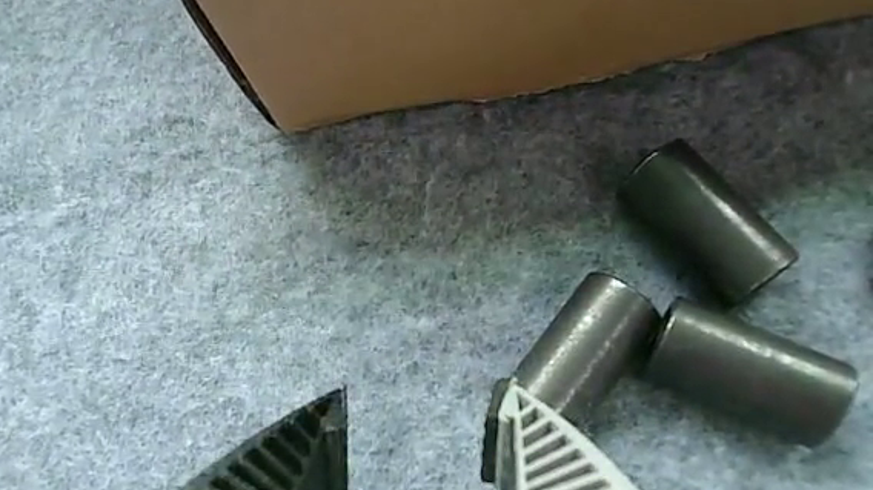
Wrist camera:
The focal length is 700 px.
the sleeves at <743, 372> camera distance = 124mm
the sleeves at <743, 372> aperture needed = 17mm
